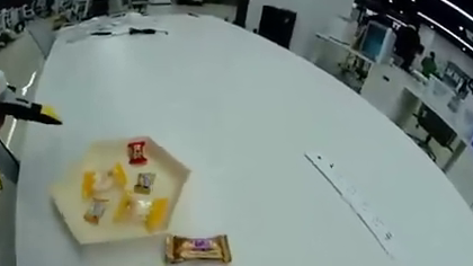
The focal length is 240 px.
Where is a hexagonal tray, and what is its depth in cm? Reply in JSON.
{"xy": [78, 221], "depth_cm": 31.4}
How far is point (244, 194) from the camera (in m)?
0.396
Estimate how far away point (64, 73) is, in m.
0.678
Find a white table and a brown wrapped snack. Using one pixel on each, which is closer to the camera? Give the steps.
White table: pixel (297, 141), depth ≈ 52.3 cm
Brown wrapped snack: pixel (196, 250), depth ≈ 29.4 cm
Comparison: 29.4 < 52.3
Answer: brown wrapped snack
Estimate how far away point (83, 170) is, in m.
0.375
